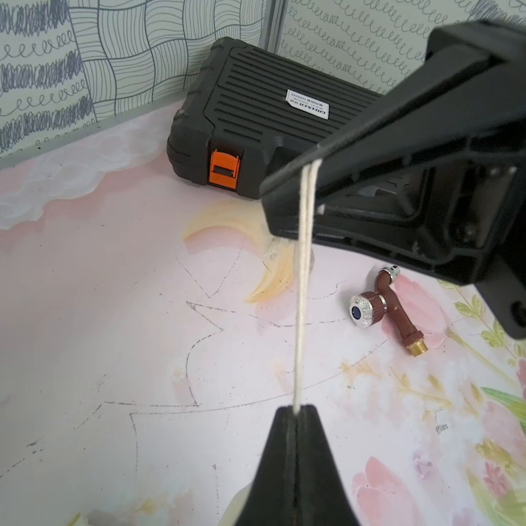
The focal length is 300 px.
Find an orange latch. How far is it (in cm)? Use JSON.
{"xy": [224, 163], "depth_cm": 38.1}
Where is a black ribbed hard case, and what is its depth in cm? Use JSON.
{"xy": [236, 117], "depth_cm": 39.5}
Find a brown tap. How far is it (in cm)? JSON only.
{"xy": [376, 303], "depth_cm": 35.6}
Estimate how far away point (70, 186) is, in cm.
36.4
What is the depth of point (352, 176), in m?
0.092
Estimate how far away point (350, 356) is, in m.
0.352
